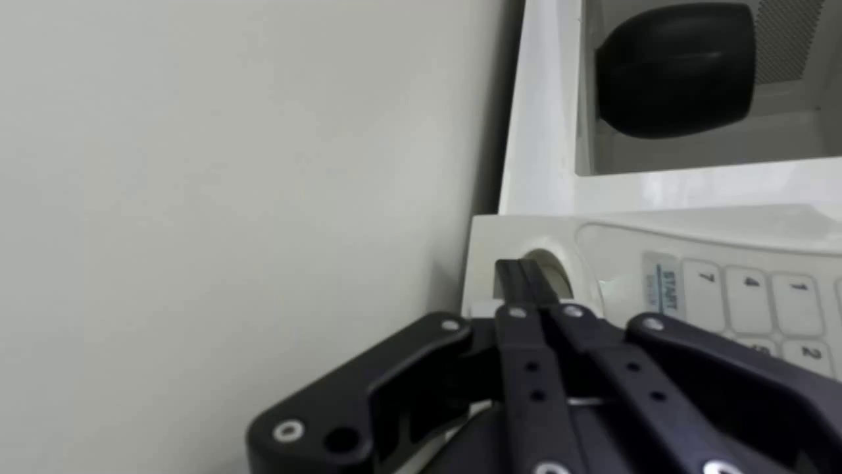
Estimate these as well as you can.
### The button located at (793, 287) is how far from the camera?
about 15.6 centimetres

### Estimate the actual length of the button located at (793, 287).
about 1.9 centimetres

